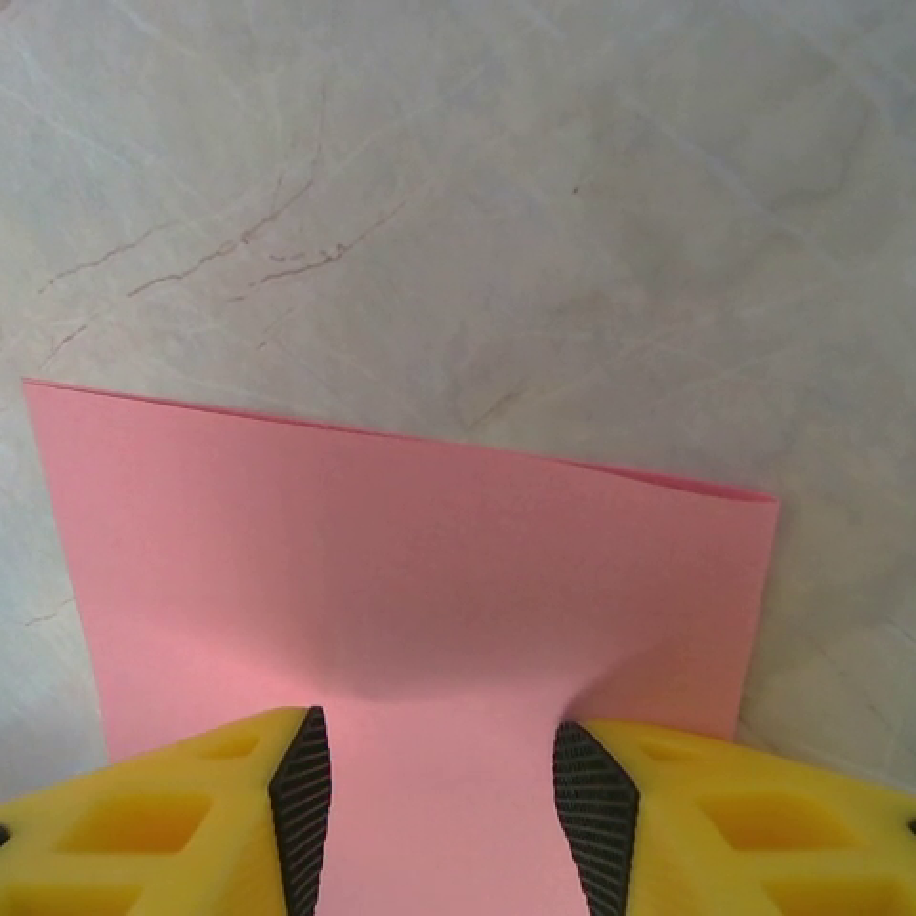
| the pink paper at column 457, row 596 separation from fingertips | 0.8 inches |
